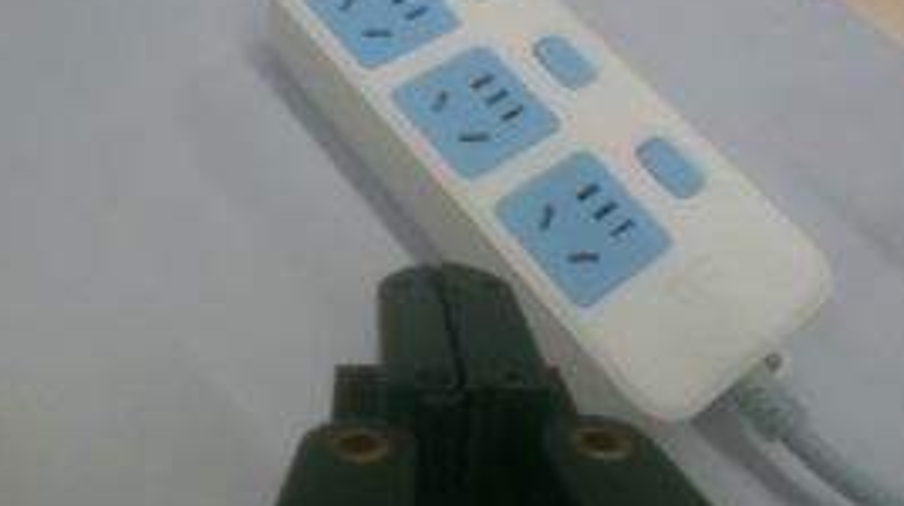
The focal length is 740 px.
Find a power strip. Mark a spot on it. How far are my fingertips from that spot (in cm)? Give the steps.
Where the fingertips would meet: at (431, 319), depth ≈ 11.2 cm
Power strip: at (565, 187), depth ≈ 18.7 cm
Forward = object depth − fingertip depth = 18.7 − 11.2 = 7.5 cm
Right of the fingertips ≈ 4.0 cm
Down from the fingertips ≈ -2.9 cm
Total distance = √(forward² + right² + down²) = √(7.5² + 4.0² + (-2.9)²) = 9.0 cm
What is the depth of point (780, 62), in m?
0.259
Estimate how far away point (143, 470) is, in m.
0.176
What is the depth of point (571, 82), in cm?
20.3
